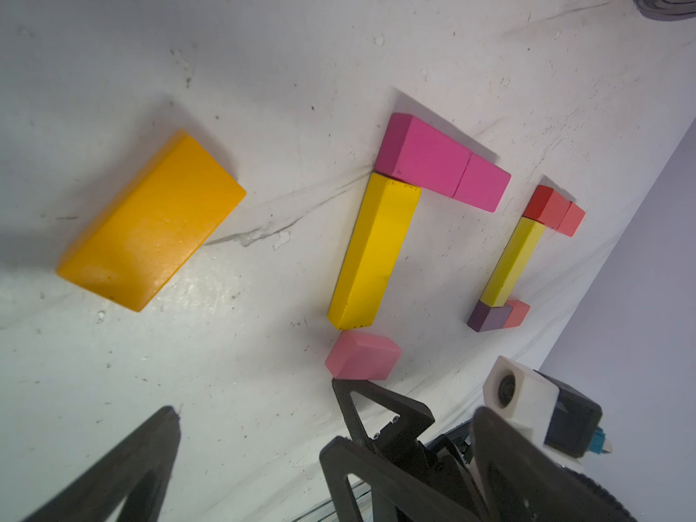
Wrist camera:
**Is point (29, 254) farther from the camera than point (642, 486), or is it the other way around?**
point (642, 486)

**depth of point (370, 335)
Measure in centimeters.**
21.9 centimetres

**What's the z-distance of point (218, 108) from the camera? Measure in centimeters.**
10.5 centimetres

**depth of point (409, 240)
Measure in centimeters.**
20.6 centimetres

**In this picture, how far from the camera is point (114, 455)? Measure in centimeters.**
6.9 centimetres

